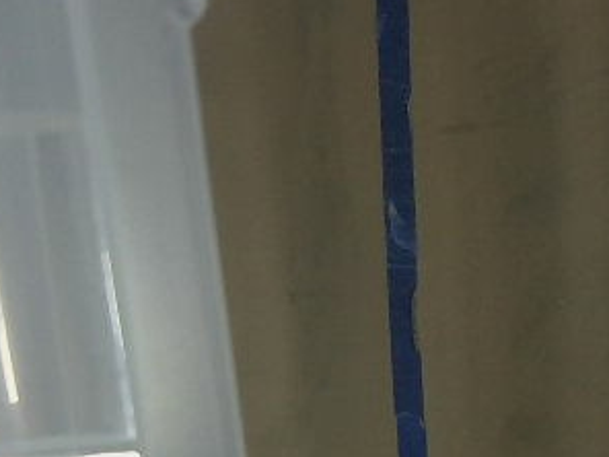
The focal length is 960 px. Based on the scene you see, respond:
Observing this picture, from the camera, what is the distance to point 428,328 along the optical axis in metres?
0.310

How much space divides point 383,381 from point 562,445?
0.064 meters

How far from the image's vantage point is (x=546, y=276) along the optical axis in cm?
30.3

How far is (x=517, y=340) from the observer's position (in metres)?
0.307

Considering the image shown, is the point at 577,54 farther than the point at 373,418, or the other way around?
the point at 373,418

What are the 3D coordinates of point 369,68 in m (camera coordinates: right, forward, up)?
(0.020, 0.302, 0.049)

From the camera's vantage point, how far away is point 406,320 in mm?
310

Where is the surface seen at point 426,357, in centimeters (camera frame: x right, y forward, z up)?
(4.0, 31.1, -4.2)

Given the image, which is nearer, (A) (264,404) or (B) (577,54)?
(B) (577,54)

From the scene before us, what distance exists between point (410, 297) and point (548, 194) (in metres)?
0.055

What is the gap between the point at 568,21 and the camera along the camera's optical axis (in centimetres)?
29.3

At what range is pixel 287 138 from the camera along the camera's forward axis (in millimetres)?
307

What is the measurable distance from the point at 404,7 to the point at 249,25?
0.156 ft

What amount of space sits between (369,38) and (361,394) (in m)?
0.114

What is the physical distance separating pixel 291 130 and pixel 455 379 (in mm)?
97

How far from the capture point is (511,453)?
31.2 centimetres

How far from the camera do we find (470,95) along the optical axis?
0.981 feet

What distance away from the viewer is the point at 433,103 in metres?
0.301

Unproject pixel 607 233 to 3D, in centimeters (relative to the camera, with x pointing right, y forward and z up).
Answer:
(9.6, 29.9, -0.1)

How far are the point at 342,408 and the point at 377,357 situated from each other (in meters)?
0.021
